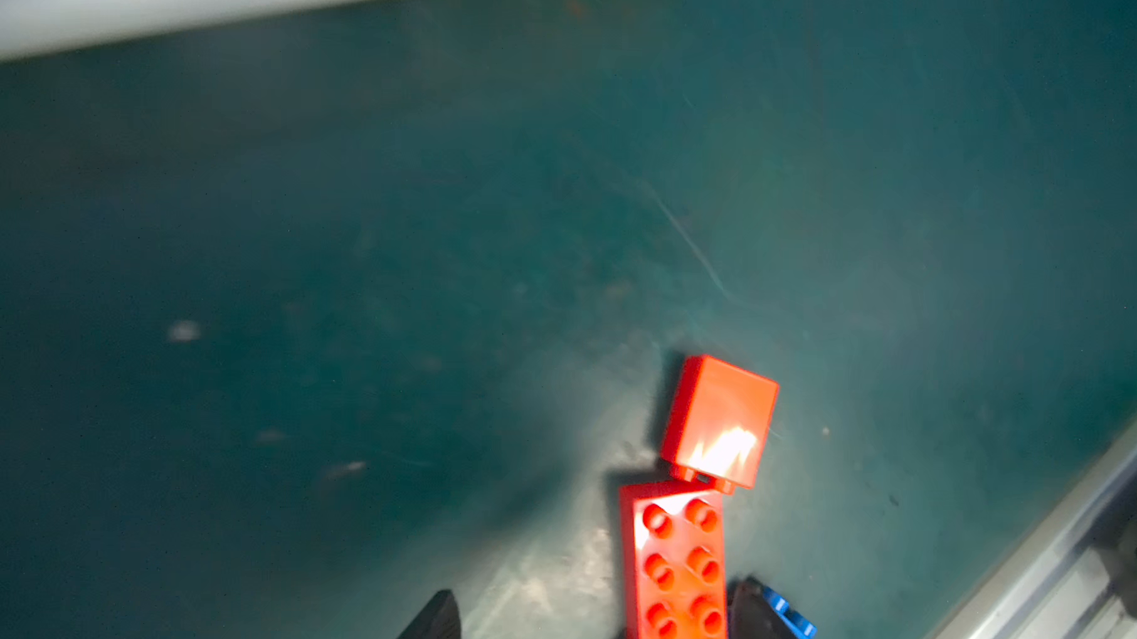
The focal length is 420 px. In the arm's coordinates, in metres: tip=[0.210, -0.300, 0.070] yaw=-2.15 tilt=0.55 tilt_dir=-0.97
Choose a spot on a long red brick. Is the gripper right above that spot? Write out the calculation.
Long red brick: at (677, 593)
Going straight down, the gripper lands at: (560, 495)
Gap right in the picture ~ 0.037 m
Gap up in the picture ~ -0.029 m
Picture right, in the arm's axes = (cos(yaw), sin(yaw)) = (cos(-2.15), sin(-2.15)) = (-0.547, -0.837)
Picture up, in the arm's axes = (-sin(yaw), cos(yaw)) = (0.837, -0.547)
Move = gap right * picture right + gap up * picture up = 0.037 * (-0.547, -0.837) + (-0.029) * (0.837, -0.547) = (-0.045, -0.015) m
New position = tip + move = (0.210, -0.300) + (-0.045, -0.015) = (0.165, -0.315) m
Length of the move = sqrt((-0.045)**2 + (-0.015)**2) = 0.047 m
Lined up (within 0.02 m)? 0.047 >= 0.02, so no
